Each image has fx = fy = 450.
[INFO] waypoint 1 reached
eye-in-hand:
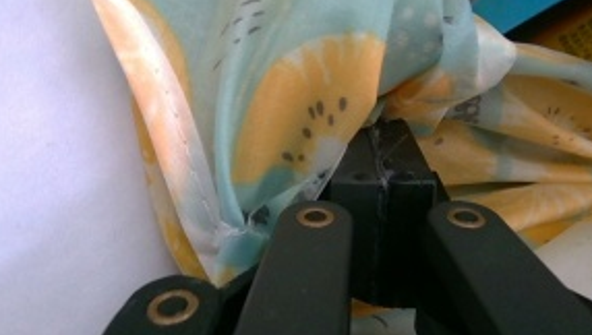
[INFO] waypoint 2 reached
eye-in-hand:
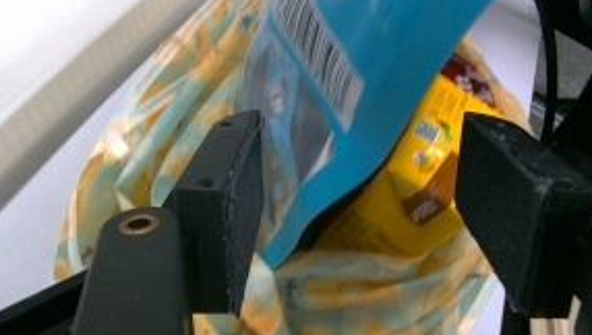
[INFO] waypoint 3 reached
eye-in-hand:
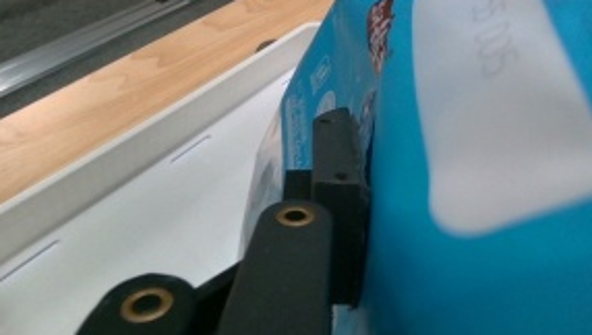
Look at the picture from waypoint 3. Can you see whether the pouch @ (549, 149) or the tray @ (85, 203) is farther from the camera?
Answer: The tray.
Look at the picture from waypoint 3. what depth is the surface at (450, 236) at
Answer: 2.6 inches.
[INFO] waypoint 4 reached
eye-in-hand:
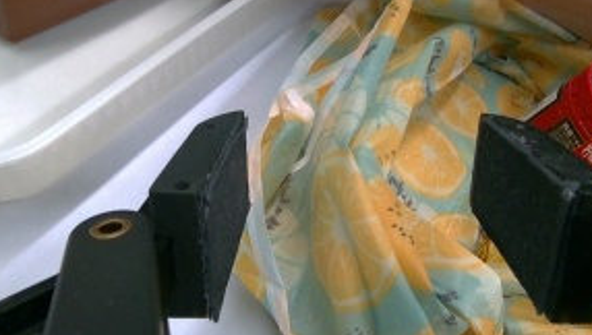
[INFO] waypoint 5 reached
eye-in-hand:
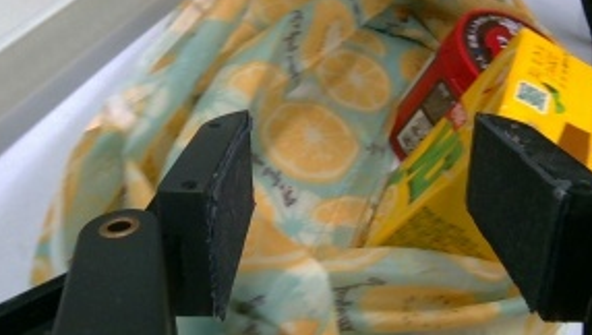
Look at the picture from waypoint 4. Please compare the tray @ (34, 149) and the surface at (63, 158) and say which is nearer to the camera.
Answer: The tray @ (34, 149).
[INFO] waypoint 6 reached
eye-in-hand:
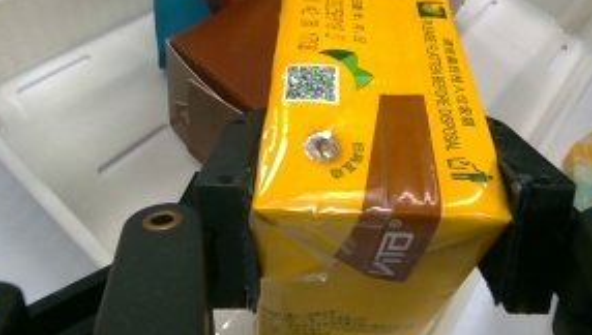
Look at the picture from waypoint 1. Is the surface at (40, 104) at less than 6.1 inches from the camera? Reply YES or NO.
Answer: YES.
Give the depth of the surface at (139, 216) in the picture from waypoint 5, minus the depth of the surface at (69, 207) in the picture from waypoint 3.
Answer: -7.6 inches.
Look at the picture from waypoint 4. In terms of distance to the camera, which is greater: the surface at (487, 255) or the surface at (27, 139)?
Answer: The surface at (487, 255).
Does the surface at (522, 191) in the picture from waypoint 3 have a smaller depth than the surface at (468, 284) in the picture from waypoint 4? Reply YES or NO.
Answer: YES.
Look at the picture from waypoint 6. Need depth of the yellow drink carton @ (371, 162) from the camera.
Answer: 3.0 inches.
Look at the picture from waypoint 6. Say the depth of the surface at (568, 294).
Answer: 2.9 inches.
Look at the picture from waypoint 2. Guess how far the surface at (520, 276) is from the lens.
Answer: 3.1 inches.
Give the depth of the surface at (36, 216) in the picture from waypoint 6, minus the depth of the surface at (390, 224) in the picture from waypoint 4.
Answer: 1.1 inches.
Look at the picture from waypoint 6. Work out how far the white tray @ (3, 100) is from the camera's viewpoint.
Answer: 7.6 inches.
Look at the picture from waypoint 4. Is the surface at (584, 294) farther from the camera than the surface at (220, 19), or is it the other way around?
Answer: The surface at (220, 19).
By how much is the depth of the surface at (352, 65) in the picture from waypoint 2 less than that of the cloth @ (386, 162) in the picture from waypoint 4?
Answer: 2.4 inches.
